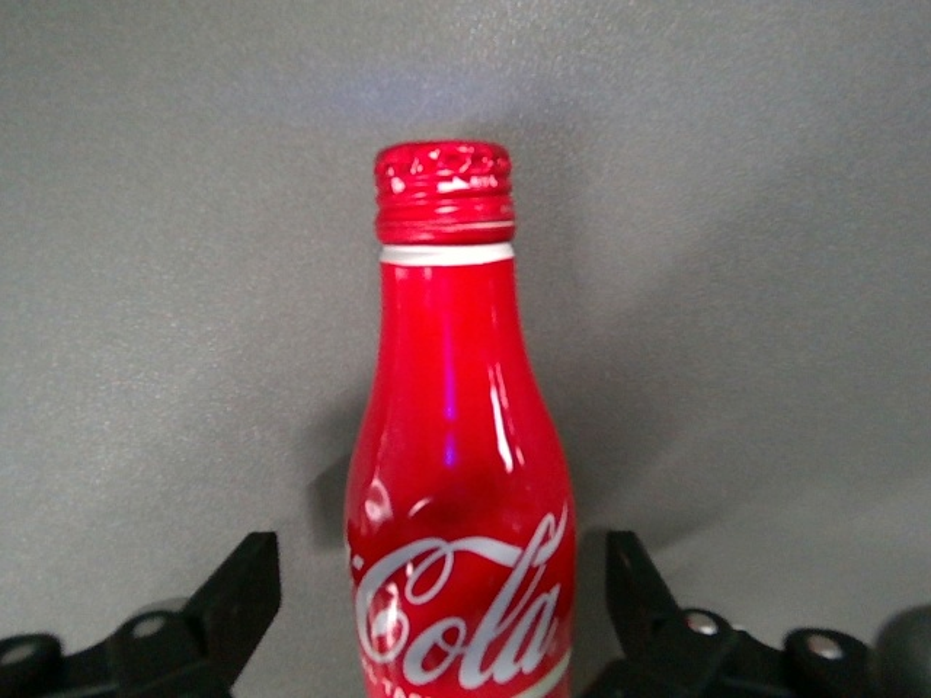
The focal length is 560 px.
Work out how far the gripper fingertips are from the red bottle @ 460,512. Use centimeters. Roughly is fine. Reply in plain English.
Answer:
The red bottle @ 460,512 lies roughly 6 cm from the fingertips.
